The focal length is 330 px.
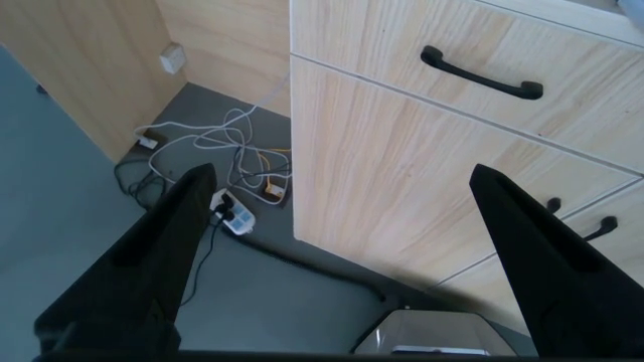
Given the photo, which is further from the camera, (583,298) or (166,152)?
(166,152)

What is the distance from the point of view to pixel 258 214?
1105 mm

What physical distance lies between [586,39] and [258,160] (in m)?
0.993

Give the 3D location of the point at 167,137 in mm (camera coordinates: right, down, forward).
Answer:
(-552, -164, 1198)

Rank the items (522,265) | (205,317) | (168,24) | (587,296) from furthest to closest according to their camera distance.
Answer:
(168,24)
(205,317)
(522,265)
(587,296)

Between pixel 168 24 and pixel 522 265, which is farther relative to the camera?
pixel 168 24

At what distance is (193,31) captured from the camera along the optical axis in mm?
1086

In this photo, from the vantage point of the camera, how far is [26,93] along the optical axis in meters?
1.256

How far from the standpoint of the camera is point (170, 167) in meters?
1.149

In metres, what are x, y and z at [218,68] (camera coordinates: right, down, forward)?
(-0.364, -0.403, 1.184)

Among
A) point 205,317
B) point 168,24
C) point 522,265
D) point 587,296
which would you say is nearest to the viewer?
point 587,296

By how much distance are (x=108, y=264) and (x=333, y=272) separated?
0.992 metres

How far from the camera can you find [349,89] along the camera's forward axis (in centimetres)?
45.2

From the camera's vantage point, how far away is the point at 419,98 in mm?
421

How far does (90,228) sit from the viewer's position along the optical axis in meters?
1.039

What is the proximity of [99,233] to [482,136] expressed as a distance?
3.609 feet

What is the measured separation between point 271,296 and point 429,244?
0.508m

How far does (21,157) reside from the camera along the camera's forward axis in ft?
3.720

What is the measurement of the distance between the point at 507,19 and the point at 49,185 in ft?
4.363

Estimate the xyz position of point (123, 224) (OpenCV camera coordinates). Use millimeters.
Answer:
(-627, 132, 1055)

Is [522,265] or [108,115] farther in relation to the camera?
[108,115]

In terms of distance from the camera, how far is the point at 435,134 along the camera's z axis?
460 millimetres
